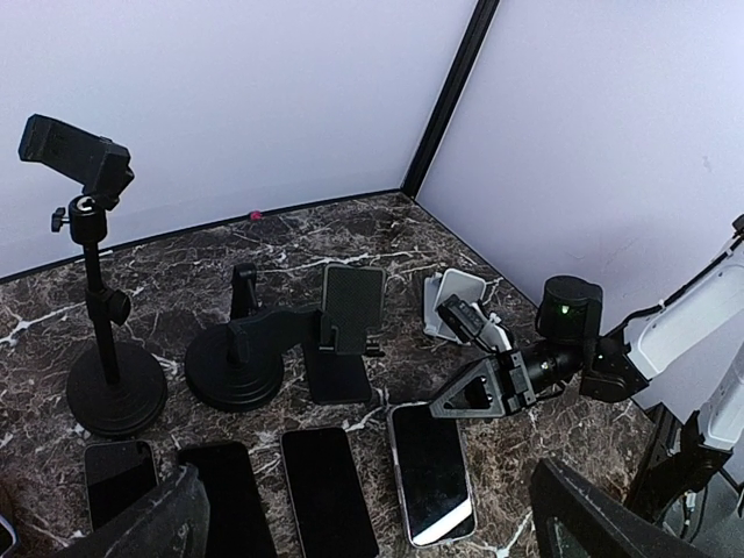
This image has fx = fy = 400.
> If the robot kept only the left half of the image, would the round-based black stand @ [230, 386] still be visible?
yes
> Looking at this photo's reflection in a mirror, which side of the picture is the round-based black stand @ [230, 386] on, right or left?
right
